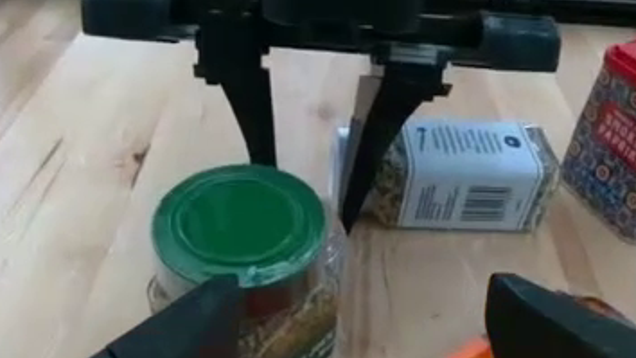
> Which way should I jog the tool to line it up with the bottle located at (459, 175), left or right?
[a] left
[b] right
b
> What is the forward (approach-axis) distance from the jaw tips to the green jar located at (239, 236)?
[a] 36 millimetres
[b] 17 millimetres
a
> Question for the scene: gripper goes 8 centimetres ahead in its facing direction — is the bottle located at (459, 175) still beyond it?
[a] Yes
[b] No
a
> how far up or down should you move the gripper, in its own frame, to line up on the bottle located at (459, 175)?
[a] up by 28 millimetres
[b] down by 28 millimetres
b
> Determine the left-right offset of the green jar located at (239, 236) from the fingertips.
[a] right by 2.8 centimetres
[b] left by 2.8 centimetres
b
